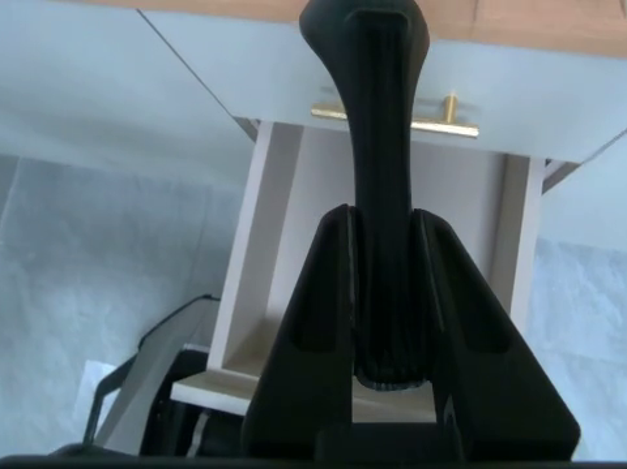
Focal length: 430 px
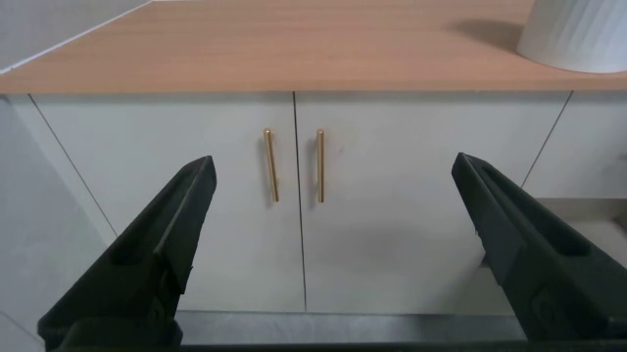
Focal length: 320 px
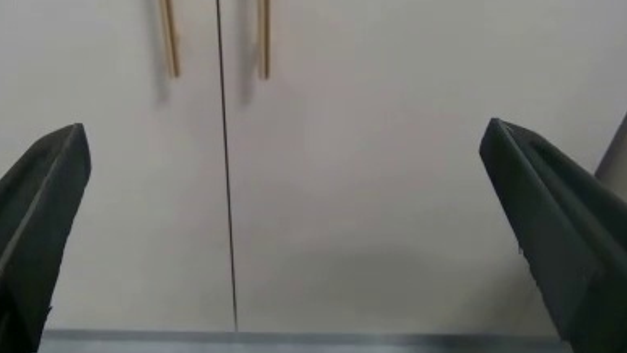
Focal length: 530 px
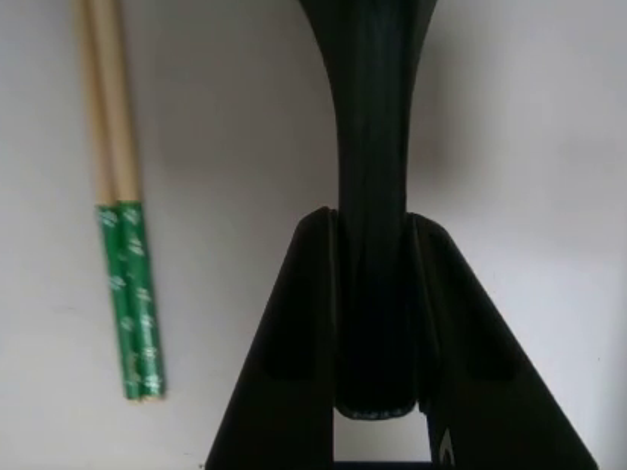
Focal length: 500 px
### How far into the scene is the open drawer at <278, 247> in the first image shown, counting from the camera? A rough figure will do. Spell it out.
Sixty-eight centimetres

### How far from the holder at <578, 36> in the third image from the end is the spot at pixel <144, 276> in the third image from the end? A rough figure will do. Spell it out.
Fifty-seven centimetres

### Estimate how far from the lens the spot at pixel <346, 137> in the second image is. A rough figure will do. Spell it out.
Fifty centimetres

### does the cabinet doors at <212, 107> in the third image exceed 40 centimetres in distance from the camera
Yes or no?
Yes

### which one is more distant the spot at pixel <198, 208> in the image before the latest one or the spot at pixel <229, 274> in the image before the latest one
The spot at pixel <229, 274> in the image before the latest one

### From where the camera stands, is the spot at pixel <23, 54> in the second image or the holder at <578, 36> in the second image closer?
The holder at <578, 36> in the second image

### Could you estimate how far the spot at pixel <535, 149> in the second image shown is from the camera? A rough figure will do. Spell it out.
Fifty-two centimetres

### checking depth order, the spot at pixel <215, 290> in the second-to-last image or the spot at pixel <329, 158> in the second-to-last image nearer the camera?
The spot at pixel <329, 158> in the second-to-last image

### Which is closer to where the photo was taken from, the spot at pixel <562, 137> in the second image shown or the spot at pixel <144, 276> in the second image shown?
The spot at pixel <144, 276> in the second image shown

